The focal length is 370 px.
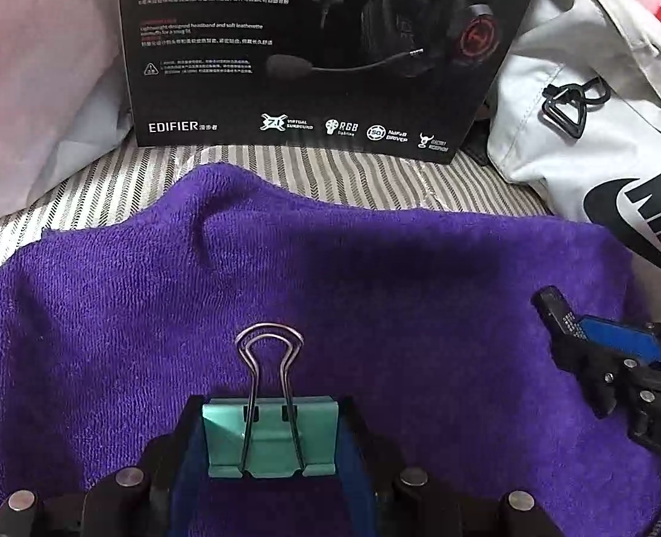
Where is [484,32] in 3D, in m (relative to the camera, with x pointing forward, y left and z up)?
(0.165, -0.092, 0.134)

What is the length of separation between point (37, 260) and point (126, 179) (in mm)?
90

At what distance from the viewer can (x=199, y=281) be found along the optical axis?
12.2cm

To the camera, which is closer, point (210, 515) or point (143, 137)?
point (210, 515)

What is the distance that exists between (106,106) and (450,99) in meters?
0.199

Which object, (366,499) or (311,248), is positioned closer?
(366,499)

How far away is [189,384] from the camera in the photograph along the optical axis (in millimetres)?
118

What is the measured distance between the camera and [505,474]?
12.7 centimetres

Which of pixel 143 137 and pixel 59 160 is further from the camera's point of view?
pixel 143 137

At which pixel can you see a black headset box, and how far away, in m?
[319, 15], 0.151 m

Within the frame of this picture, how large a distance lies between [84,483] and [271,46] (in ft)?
0.675

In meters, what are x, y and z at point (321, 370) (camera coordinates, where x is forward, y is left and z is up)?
(0.134, 0.003, -0.038)

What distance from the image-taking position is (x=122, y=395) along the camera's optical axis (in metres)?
0.108

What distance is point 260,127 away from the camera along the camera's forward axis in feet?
0.662

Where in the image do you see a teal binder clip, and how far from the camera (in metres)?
(270, 437), 0.102 metres

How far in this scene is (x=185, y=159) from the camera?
197 millimetres

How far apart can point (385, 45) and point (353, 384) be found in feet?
0.549

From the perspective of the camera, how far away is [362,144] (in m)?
0.226

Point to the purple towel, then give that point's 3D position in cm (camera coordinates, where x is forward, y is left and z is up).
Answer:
[156, 304], at (11.7, 6.0, -1.2)

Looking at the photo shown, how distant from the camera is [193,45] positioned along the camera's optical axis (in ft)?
0.491
